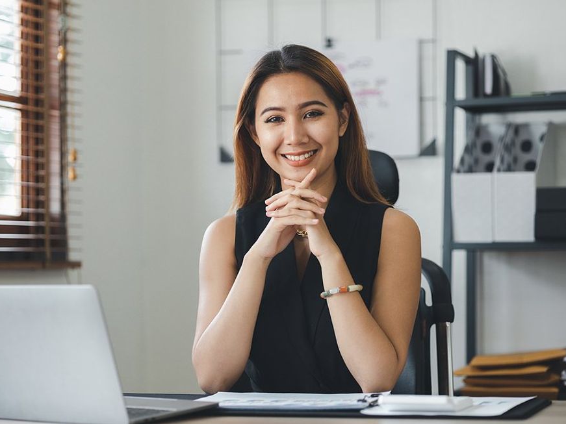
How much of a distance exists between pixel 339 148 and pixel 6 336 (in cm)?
91

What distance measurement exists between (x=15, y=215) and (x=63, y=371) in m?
1.73

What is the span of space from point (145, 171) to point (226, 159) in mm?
336

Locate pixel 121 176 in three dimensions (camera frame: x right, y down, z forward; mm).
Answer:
(-602, -131, 3265)

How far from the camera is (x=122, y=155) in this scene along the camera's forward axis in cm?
327

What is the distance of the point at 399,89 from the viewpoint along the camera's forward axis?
3.16 m

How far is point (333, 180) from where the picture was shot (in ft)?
6.03

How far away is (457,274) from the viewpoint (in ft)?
10.1

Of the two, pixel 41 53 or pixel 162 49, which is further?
pixel 162 49

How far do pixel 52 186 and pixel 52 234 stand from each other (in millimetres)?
158

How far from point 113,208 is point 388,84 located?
1.09m

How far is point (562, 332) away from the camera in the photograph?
116 inches

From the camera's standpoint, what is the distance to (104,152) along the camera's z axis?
10.4 ft

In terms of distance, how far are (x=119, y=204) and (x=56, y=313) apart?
2210 millimetres

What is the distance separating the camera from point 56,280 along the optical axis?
9.24ft

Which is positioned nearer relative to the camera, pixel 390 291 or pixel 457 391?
pixel 390 291

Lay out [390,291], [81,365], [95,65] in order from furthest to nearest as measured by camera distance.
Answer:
[95,65] > [390,291] > [81,365]

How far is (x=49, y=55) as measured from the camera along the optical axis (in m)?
2.87

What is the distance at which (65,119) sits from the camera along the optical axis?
287 centimetres

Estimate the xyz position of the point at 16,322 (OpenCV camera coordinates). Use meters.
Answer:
(-0.34, 0.14, 1.11)

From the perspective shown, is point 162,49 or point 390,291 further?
point 162,49

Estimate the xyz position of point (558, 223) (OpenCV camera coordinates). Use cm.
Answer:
(82, 4, 265)

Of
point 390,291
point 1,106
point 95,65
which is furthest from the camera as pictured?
point 95,65
